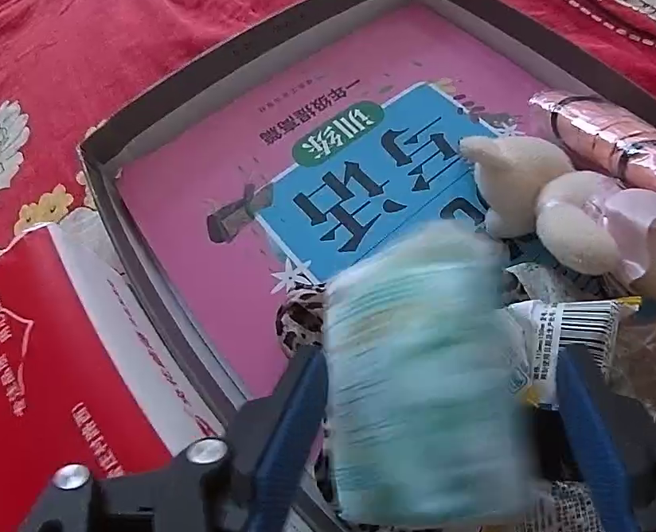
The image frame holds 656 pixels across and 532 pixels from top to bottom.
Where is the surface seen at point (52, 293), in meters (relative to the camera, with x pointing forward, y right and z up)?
(0.123, -0.080, -0.009)

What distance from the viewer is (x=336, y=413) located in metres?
0.129

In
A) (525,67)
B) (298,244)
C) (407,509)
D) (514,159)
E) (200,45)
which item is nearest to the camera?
(407,509)

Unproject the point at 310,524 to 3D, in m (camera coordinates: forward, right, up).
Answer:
(0.134, -0.009, -0.078)

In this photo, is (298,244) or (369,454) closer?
(369,454)

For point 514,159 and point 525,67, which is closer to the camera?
point 514,159

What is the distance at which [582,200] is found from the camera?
14.6cm

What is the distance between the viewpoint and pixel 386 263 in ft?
0.430

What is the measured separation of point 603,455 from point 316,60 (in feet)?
0.797

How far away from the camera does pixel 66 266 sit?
13.1cm

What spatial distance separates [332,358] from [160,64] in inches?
9.54

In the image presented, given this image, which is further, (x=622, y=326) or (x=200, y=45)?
(x=200, y=45)

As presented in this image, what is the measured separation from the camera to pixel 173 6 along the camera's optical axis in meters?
0.319

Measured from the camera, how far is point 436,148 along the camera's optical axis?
221 millimetres

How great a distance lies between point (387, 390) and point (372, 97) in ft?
0.562

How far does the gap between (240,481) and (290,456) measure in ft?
0.049

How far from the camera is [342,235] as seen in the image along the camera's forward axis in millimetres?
208

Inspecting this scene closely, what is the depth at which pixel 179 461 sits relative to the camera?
8.1 centimetres

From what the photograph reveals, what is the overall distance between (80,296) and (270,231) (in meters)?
0.102

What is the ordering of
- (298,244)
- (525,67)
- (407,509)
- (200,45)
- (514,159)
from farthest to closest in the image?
(200,45)
(525,67)
(298,244)
(514,159)
(407,509)

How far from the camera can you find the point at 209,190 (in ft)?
0.745

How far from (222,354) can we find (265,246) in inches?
1.97

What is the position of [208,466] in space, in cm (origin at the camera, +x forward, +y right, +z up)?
(7.9, -2.2, -3.5)
